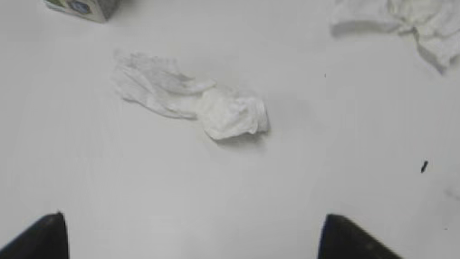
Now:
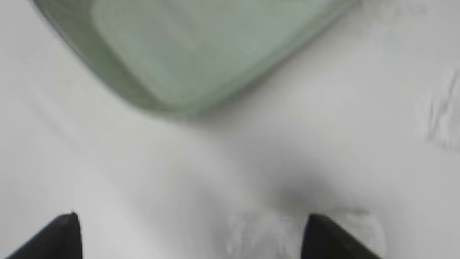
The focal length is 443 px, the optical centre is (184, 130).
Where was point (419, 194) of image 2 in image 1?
out of view
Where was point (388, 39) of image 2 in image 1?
out of view
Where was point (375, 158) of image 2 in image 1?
out of view
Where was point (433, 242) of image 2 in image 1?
out of view
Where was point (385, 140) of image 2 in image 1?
out of view
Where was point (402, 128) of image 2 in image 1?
out of view
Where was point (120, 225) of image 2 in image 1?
out of view
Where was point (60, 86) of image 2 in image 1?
out of view
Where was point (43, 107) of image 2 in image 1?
out of view
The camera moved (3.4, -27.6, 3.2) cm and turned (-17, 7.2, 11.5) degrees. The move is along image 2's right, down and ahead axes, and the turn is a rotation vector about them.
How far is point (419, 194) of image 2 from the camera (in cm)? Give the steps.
Same point in image 1: out of view, so can't triangulate
Estimated depth ≈ 29.8 cm
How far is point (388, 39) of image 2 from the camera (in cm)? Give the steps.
Same point in image 1: out of view, so can't triangulate
Estimated depth ≈ 30.8 cm
